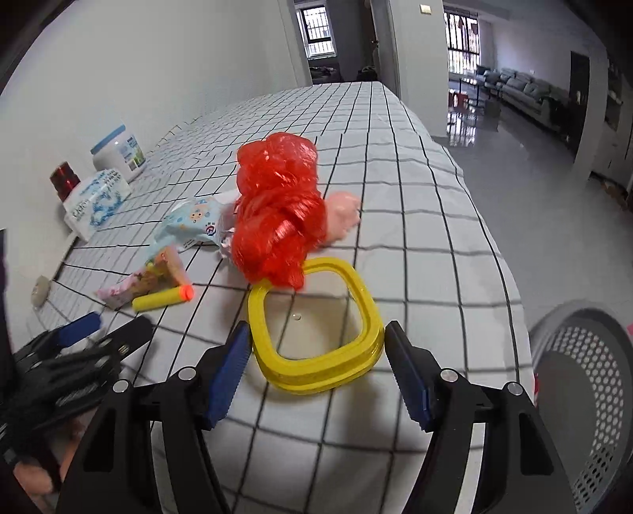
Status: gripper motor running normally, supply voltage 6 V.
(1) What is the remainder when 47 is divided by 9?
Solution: The remainder is 2
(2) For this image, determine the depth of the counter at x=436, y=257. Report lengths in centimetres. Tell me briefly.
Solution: Roughly 17.0 centimeters from the viewpoint.
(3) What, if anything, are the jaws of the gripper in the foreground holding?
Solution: The gripper's jaws are open and are not holding anything.
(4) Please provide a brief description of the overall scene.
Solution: A gripper with open jaws is positioned over a table covered in a white cloth with a dark grid pattern. Several items rest on the table, including a yellow-rimmed container, a crumpled red plastic bag and some containers near the wall. A room with a sofa and a barred window is visible in the background.
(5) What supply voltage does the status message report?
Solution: 6 V
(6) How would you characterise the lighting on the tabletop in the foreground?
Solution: Bright and fairly even
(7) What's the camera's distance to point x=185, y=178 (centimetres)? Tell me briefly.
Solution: About 35.6 centimeters from the camera.
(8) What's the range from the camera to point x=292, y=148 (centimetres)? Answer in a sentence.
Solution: It's roughly 15.8 centimeters from the lens.
